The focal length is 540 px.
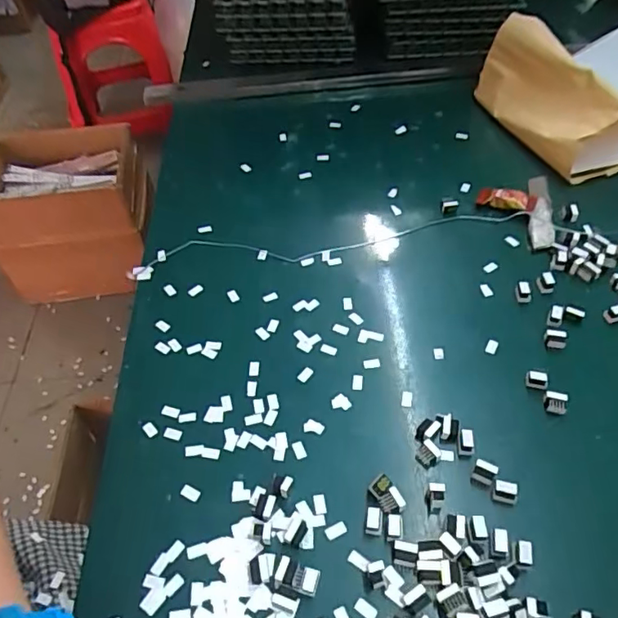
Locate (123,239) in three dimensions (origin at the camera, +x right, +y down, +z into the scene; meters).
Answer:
(-0.417, -0.156, 1.192)

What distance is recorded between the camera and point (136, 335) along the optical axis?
15.98 inches

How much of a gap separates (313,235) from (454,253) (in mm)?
120

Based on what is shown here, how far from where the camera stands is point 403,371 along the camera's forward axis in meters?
0.380

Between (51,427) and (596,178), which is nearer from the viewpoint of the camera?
(596,178)

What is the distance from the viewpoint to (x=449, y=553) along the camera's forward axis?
0.294 m

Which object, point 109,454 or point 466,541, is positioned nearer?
point 466,541

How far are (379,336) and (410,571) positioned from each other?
0.524 feet

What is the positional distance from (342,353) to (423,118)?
32.2 centimetres

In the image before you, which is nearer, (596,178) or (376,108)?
(596,178)

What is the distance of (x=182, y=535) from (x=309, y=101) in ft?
1.612

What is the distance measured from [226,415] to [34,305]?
1163 millimetres

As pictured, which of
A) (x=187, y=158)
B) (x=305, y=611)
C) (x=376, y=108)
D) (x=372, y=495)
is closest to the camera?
(x=305, y=611)

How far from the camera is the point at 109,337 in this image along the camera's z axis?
1.268 m

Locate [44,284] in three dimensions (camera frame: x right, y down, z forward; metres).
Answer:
(-0.644, -0.060, 1.290)

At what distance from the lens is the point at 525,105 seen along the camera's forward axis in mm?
551

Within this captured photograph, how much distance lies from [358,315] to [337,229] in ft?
0.331

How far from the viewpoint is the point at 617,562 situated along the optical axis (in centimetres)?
30.9

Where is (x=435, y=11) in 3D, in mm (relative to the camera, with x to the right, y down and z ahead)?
(141, -333, 608)

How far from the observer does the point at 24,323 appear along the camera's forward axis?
1.311m

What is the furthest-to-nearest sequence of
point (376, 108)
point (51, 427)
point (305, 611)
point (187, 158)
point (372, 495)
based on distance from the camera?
point (51, 427) → point (376, 108) → point (187, 158) → point (372, 495) → point (305, 611)

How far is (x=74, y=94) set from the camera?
1.476 meters

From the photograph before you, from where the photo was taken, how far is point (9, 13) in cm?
202.4
